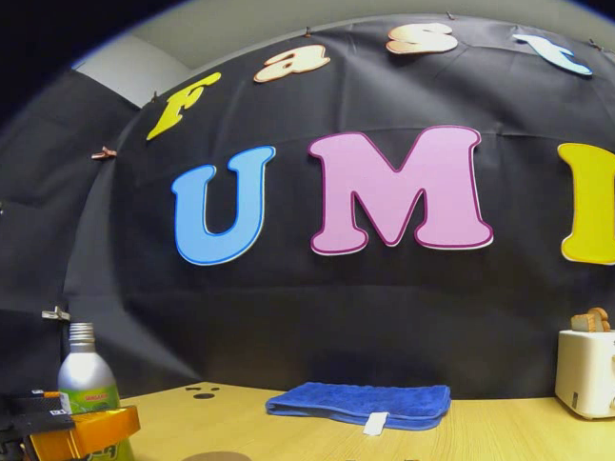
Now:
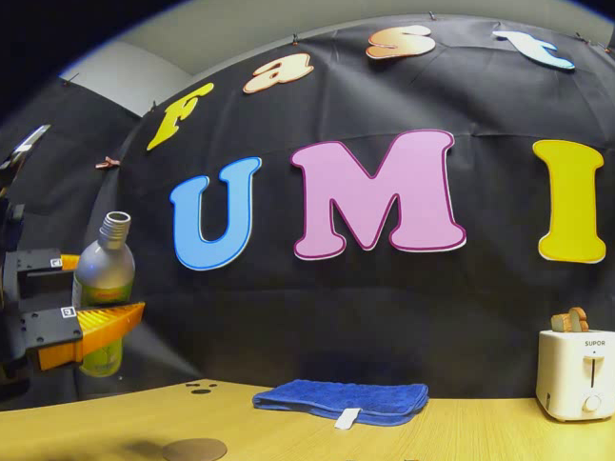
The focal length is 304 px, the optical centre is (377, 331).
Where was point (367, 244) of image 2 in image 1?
[390, 240]
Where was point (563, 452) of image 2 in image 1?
[592, 450]
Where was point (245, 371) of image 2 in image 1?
[245, 373]
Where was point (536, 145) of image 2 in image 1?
[561, 147]
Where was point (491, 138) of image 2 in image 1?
[516, 138]
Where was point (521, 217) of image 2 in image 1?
[544, 218]
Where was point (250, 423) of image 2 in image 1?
[268, 432]
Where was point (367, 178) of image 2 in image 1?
[391, 171]
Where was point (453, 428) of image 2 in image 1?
[484, 429]
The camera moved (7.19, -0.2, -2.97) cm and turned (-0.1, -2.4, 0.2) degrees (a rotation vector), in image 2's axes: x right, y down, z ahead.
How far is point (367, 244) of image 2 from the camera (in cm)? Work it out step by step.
In image 1: (390, 240)
Lens distortion: too large to triangulate
Estimated depth ≈ 62.3 cm
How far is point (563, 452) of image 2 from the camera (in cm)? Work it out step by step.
In image 1: (592, 450)
Lens distortion: too large to triangulate
Estimated depth ≈ 31.9 cm
